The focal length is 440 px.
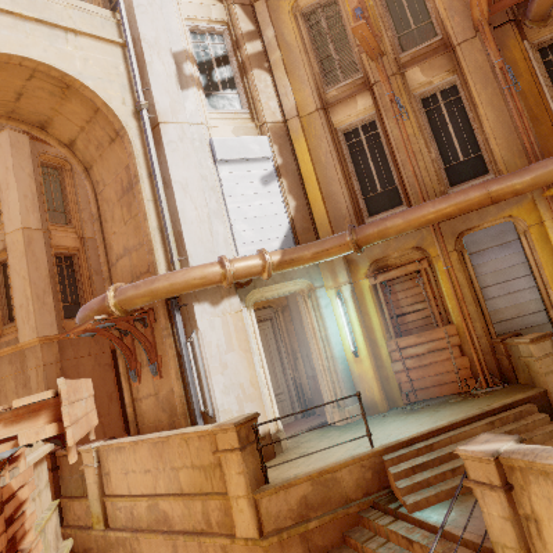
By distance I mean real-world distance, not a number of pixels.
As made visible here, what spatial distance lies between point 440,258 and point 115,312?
7.22 metres

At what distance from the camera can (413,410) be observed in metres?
9.90

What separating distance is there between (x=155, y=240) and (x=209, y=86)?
4694 millimetres

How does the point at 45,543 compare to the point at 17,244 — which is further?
the point at 17,244

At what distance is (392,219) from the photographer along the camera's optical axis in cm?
955

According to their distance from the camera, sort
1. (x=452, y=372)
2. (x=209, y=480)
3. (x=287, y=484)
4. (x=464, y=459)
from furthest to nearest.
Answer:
1. (x=452, y=372)
2. (x=209, y=480)
3. (x=287, y=484)
4. (x=464, y=459)

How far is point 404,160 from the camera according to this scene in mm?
10530

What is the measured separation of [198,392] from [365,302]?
14.2 feet

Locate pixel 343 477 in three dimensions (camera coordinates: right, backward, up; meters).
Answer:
(1.21, -8.00, -3.42)

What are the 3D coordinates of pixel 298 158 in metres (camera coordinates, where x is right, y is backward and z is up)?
(0.63, -11.76, 3.21)

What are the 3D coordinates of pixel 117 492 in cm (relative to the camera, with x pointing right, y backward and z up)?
(-344, -1122, -475)

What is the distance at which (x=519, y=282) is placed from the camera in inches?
373

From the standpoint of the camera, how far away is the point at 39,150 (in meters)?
18.7

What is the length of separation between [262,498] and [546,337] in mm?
5955

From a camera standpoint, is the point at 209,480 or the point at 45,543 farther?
the point at 45,543

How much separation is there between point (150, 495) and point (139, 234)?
5.55 m

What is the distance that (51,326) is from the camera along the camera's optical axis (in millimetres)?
17033

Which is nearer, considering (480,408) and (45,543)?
(480,408)

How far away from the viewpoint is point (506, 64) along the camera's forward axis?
29.9 ft

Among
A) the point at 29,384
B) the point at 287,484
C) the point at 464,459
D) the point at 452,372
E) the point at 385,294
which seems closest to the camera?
the point at 464,459

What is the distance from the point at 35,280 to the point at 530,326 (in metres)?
15.8

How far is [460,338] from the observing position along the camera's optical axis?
9.92 m

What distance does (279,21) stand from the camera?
12.2 metres
